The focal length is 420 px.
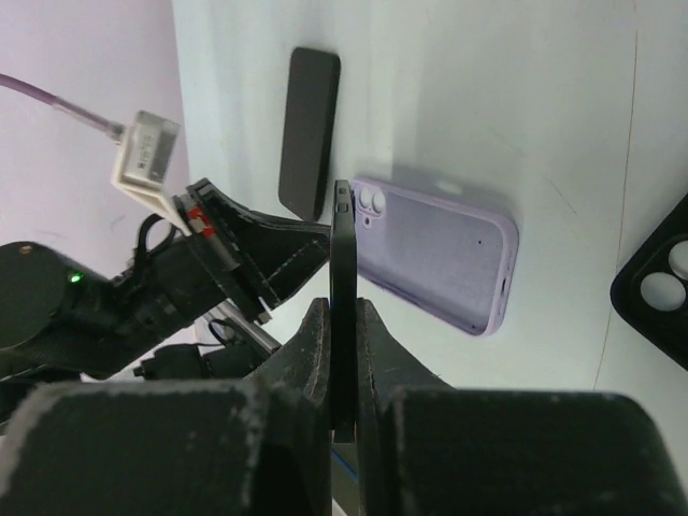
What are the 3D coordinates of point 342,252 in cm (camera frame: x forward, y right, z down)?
(12.8, 0.0, 0.0)

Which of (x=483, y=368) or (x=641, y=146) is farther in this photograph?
(x=483, y=368)

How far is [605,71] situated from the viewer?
0.599 feet

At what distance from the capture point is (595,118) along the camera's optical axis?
189mm

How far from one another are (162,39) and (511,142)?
691 millimetres

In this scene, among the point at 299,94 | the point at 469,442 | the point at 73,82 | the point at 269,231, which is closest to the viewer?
the point at 469,442

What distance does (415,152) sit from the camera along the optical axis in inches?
11.21

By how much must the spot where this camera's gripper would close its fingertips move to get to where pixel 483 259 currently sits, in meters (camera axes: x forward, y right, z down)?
(0.102, 0.086, -0.012)

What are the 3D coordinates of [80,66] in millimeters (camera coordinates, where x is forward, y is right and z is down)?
(655, -405, -286)

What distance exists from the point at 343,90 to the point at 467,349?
220 millimetres

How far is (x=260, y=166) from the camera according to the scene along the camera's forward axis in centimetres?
49.0

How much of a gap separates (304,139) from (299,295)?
0.547ft

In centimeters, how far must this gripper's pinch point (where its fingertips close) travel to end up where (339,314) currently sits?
3.0

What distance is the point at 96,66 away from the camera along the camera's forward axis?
667 millimetres

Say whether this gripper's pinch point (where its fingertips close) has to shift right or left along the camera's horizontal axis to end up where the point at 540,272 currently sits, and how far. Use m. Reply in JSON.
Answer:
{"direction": "right", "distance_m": 0.107}

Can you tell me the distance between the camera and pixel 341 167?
35.8 cm

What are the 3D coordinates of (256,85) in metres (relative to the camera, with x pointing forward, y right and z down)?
(0.466, -0.094, -0.183)

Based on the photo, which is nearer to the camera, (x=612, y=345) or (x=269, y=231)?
(x=612, y=345)

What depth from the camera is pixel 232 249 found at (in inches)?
10.90

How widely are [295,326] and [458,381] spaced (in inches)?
9.29

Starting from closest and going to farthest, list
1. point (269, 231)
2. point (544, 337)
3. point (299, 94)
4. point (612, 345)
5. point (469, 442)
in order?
point (469, 442) → point (612, 345) → point (544, 337) → point (269, 231) → point (299, 94)

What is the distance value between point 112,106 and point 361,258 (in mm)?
571

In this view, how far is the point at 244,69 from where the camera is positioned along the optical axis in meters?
0.48

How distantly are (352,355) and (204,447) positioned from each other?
0.07m

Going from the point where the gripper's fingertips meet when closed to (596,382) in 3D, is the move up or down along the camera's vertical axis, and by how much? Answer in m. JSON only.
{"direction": "down", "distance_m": 0.049}

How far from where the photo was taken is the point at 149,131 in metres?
0.24

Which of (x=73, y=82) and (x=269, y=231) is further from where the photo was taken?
(x=73, y=82)
